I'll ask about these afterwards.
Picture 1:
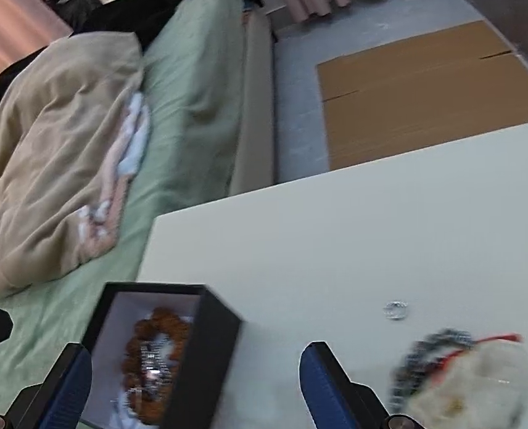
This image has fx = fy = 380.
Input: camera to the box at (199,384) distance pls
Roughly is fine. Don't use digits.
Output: two hundred thirty-three millimetres
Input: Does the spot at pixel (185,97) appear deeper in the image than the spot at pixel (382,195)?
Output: yes
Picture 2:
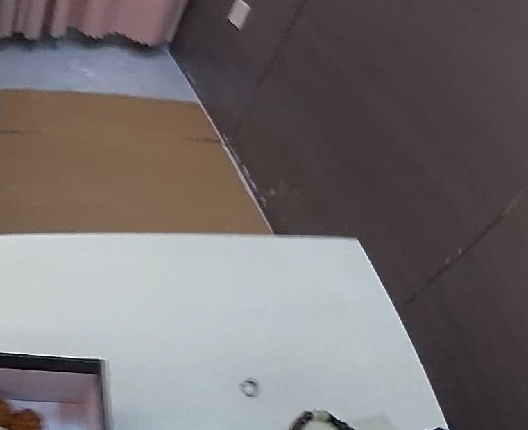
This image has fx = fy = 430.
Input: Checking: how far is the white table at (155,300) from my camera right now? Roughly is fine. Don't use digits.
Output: three hundred three millimetres
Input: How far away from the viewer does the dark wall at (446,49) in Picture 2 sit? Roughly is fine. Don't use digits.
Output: seven hundred sixty-one millimetres
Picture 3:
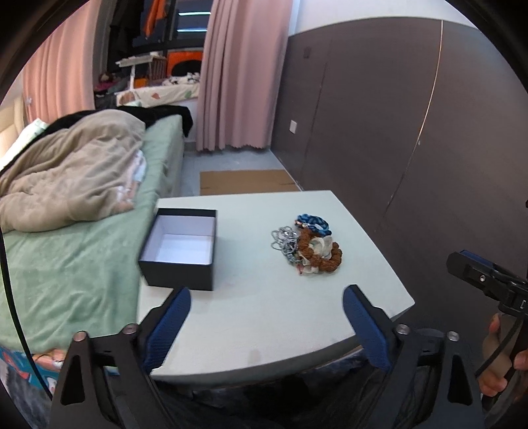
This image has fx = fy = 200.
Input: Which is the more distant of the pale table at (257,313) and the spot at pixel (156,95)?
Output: the spot at pixel (156,95)
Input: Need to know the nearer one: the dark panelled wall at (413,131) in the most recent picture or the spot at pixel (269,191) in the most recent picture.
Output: the dark panelled wall at (413,131) in the most recent picture
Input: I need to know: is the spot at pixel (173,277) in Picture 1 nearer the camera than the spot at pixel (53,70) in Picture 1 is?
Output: yes
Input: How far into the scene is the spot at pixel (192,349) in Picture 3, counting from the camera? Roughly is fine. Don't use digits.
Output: two hundred eleven millimetres
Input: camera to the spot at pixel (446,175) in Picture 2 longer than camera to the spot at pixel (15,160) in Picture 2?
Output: no
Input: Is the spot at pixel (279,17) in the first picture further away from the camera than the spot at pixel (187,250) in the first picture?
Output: yes
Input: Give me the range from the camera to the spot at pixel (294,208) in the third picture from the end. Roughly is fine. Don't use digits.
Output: three hundred forty millimetres
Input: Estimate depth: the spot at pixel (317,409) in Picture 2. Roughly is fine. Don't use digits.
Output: three hundred three millimetres
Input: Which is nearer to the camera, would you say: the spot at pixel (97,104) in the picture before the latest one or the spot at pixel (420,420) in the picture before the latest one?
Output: the spot at pixel (420,420) in the picture before the latest one
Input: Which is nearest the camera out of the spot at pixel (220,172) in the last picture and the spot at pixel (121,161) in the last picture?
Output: the spot at pixel (121,161) in the last picture
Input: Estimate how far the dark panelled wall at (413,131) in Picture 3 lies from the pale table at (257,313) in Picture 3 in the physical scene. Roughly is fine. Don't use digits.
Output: seven hundred sixty-nine millimetres
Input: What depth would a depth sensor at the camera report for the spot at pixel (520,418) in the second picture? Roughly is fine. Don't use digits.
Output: five hundred seventy-seven millimetres
